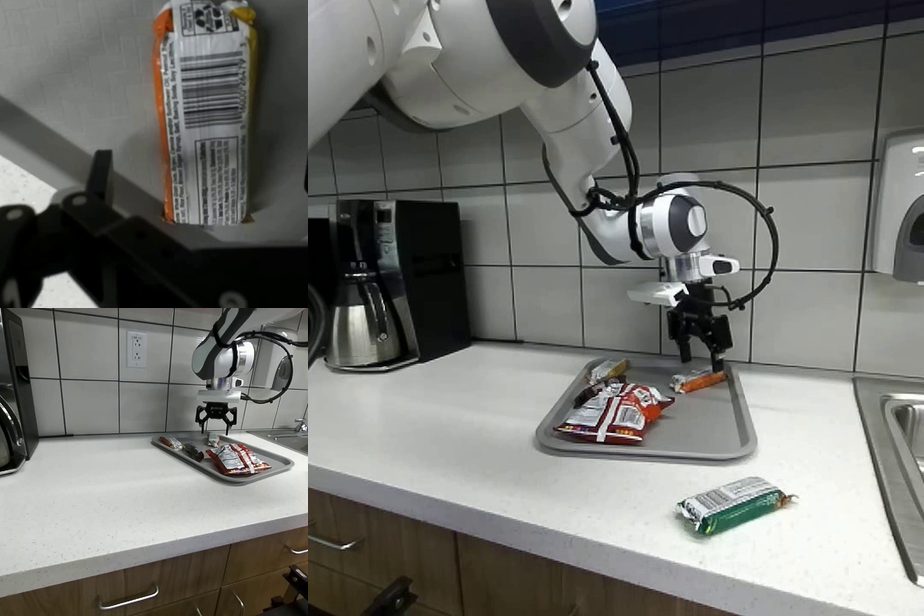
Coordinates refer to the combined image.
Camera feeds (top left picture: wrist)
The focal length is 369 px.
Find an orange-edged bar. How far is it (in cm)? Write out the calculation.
Location: (210, 110)
Endpoints: (155, 106), (251, 109)
Apparent size = √((251 − 155)² + (109 − 106)²) = 96 px
Real size ≈ 4.1 cm
Distance = focal length × real size / apparent size = 369 × 4.1 / 96 = 15.8 cm
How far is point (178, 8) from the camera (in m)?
0.146
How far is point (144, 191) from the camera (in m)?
0.209
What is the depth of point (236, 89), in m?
0.152
